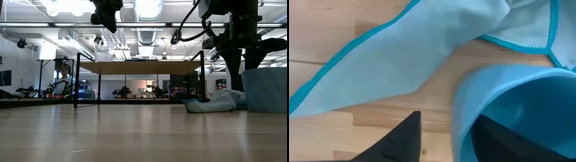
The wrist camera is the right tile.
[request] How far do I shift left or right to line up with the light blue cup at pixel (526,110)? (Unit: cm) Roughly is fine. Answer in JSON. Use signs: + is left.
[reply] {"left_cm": -7}
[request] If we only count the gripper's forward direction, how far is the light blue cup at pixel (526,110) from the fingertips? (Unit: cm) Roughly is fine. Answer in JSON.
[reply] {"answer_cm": 6}
